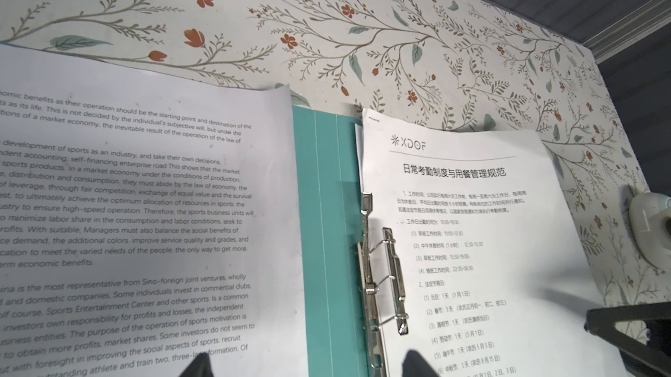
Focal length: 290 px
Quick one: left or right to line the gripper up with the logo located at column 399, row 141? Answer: right
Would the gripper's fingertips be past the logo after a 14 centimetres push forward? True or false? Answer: false
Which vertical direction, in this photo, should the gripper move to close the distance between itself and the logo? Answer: up
